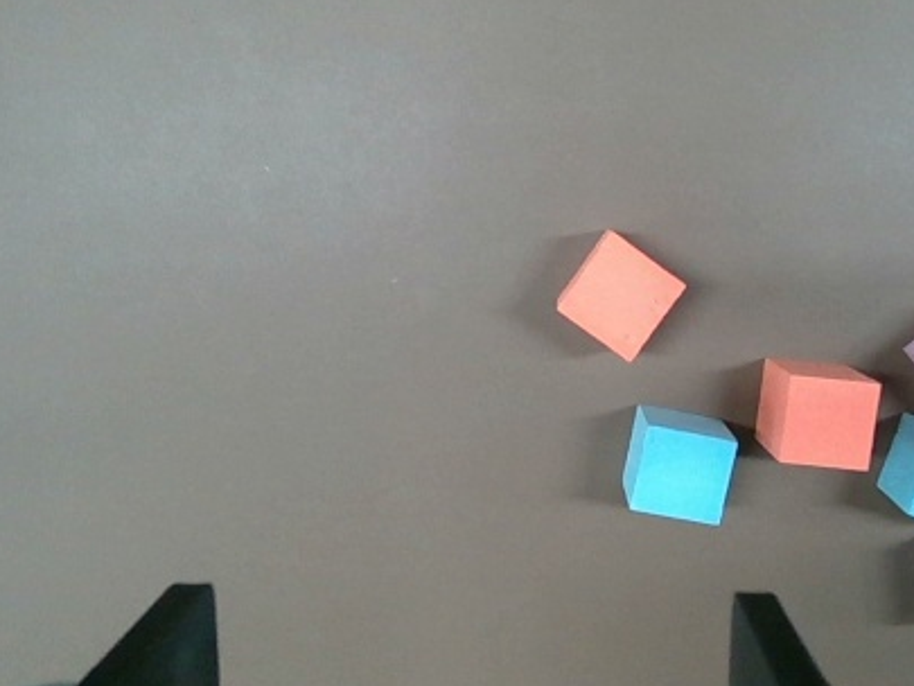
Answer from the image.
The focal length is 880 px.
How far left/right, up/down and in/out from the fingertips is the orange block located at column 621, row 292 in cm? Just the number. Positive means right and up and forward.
(6.8, 3.7, 40.3)
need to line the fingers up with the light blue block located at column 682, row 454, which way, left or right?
right
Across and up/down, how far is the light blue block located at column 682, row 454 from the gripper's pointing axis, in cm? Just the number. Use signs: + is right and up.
(10.9, -7.0)
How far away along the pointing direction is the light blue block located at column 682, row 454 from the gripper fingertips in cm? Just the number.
40.6
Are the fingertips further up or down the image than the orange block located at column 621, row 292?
down
